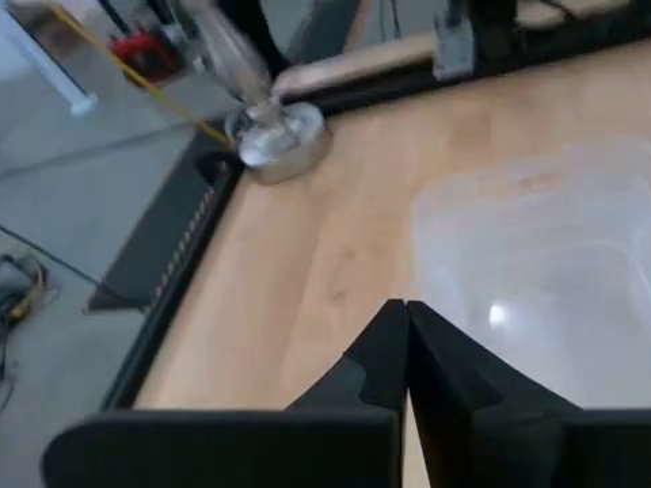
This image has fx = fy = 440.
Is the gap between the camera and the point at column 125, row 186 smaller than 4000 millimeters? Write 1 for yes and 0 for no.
1

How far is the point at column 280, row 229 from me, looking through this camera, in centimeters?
53.4 centimeters

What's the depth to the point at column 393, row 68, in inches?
24.6 inches

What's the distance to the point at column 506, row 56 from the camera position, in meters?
0.523 meters

